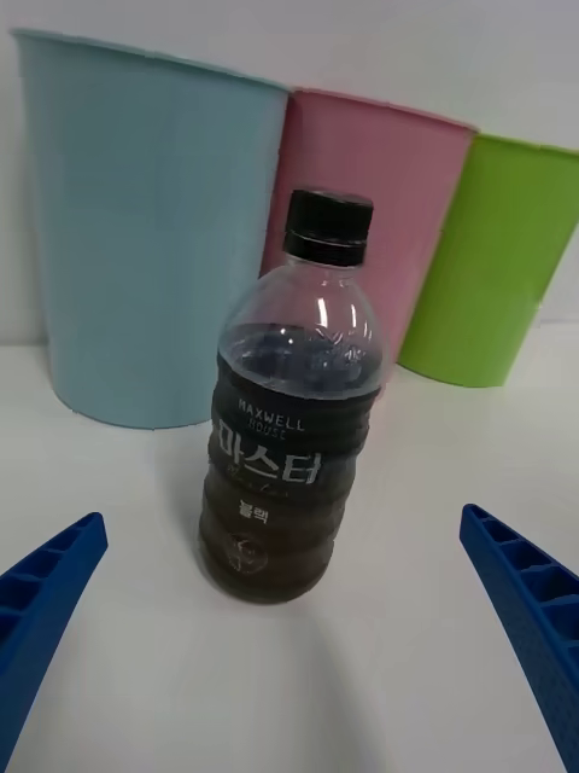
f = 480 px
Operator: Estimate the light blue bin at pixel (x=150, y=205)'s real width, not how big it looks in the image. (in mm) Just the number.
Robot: 141
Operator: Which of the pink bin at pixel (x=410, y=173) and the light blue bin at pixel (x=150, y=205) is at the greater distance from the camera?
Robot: pink bin
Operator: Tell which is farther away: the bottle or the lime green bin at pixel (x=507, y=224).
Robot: lime green bin
